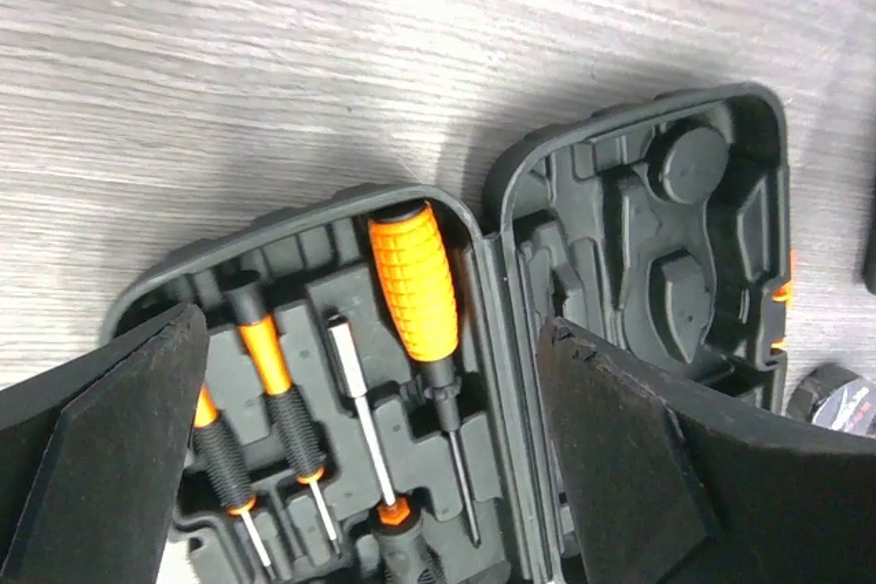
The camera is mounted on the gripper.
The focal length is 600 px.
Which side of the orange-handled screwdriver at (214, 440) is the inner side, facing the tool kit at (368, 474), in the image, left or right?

right

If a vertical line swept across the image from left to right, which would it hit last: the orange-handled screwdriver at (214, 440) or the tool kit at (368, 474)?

the tool kit

